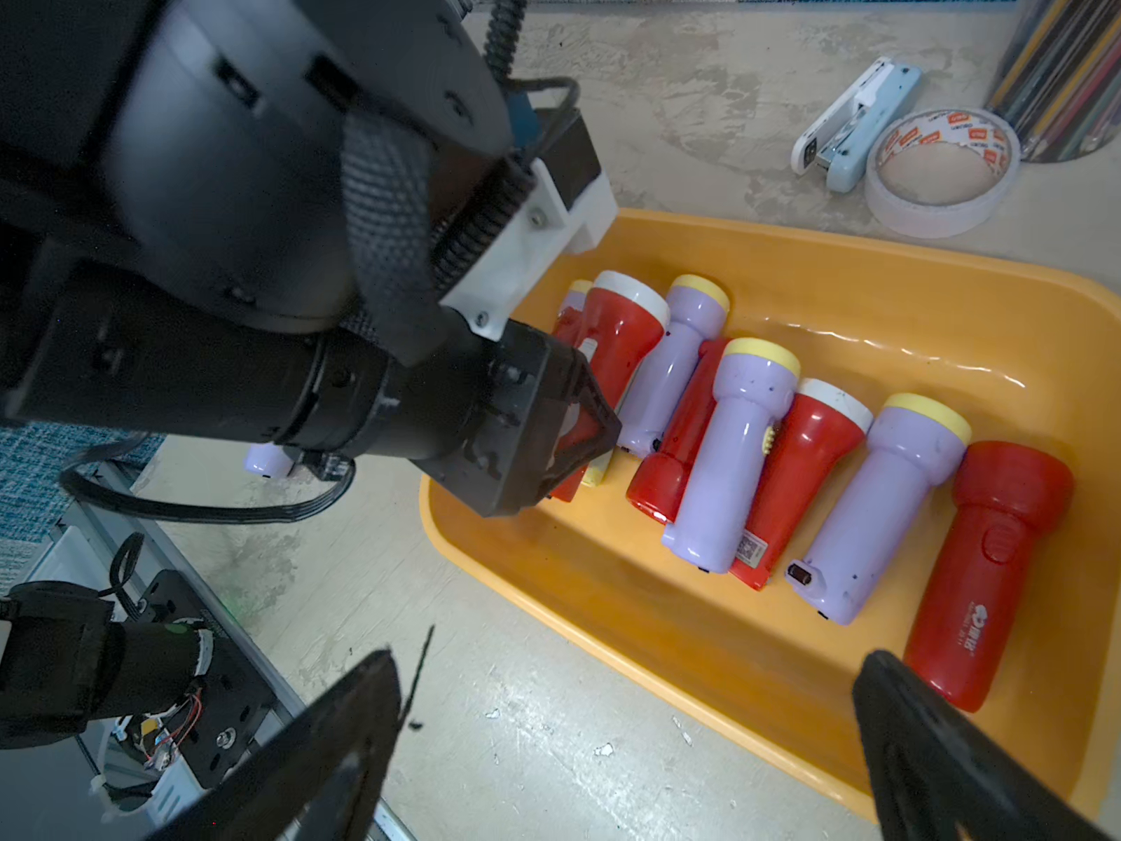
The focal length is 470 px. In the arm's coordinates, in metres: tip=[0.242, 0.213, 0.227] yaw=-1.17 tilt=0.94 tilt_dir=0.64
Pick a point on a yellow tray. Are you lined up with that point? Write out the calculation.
Yellow tray: at (1013, 340)
Going straight down, the gripper lands at: (742, 668)
Offset right in the image ≈ 0.168 m
Offset up in the image ≈ 0.157 m
Image right, in the arm's axes = (cos(yaw), sin(yaw)) = (cos(-1.17), sin(-1.17)) = (0.390, -0.921)
Image up, in the arm's axes = (-sin(yaw), cos(yaw)) = (0.921, 0.390)
Move = offset right × image right + offset up × image up = 0.168 × (0.390, -0.921) + 0.157 × (0.921, 0.390) = (0.210, -0.093) m
New position = tip + move = (0.242, 0.213) + (0.210, -0.093) = (0.452, 0.120) m
Distance to move = √(0.210² + (-0.093)²) = 0.230 m
Lined up (within 0.02 m)? 0.230 ≥ 0.02, so no
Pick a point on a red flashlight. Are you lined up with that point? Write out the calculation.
Red flashlight: at (663, 471)
Going straight down, the gripper lands at: (742, 668)
Offset right in the image ≈ -0.035 m
Offset up in the image ≈ 0.104 m
Image right, in the arm's axes = (cos(yaw), sin(yaw)) = (cos(-1.17), sin(-1.17)) = (0.390, -0.921)
Image up, in the arm's axes = (-sin(yaw), cos(yaw)) = (0.921, 0.390)
Move = offset right × image right + offset up × image up = -0.035 × (0.390, -0.921) + 0.104 × (0.921, 0.390) = (0.082, 0.073) m
New position = tip + move = (0.242, 0.213) + (0.082, 0.073) = (0.324, 0.286) m
Distance to move = √(0.082² + 0.073²) = 0.110 m
Lined up (within 0.02 m)? 0.110 ≥ 0.02, so no
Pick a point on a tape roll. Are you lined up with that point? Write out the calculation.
Tape roll: at (976, 130)
Going straight down, the gripper lands at: (742, 668)
Offset right in the image ≈ 0.197 m
Offset up in the image ≈ 0.322 m
Image right, in the arm's axes = (cos(yaw), sin(yaw)) = (cos(-1.17), sin(-1.17)) = (0.390, -0.921)
Image up, in the arm's axes = (-sin(yaw), cos(yaw)) = (0.921, 0.390)
Move = offset right × image right + offset up × image up = 0.197 × (0.390, -0.921) + 0.322 × (0.921, 0.390) = (0.373, -0.056) m
New position = tip + move = (0.242, 0.213) + (0.373, -0.056) = (0.615, 0.157) m
Distance to move = √(0.373² + (-0.056)²) = 0.377 m
Lined up (within 0.02 m)? 0.377 ≥ 0.02, so no
